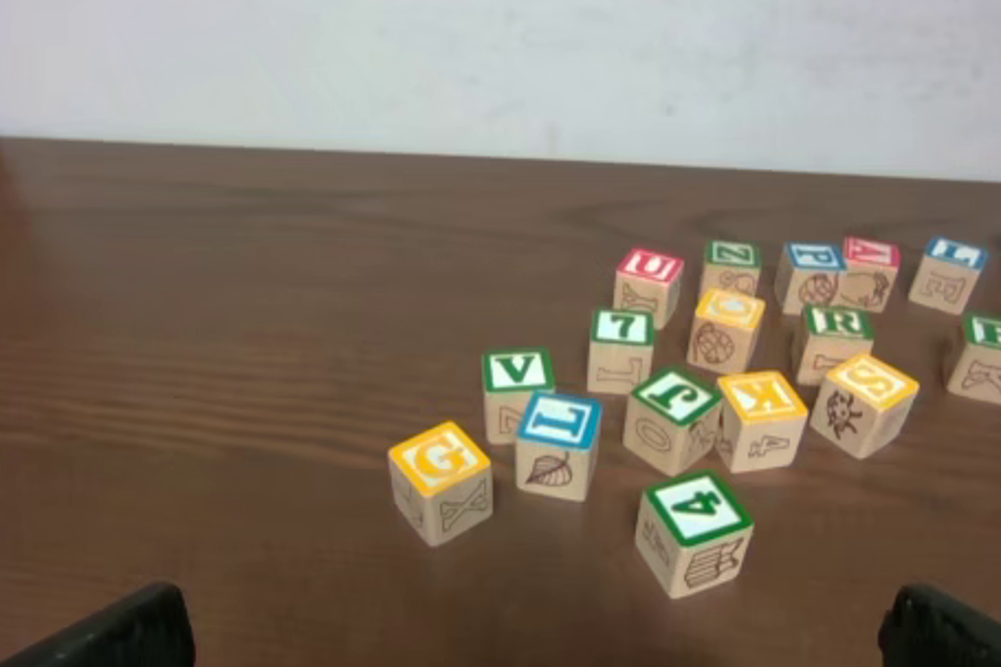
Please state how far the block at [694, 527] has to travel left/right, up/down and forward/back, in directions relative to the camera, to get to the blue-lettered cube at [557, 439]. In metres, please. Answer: Left by 0.046 m / up by 0.028 m / forward by 0.034 m.
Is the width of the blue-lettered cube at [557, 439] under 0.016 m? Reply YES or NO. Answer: NO.
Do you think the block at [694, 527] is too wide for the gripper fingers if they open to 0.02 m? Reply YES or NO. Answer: YES.
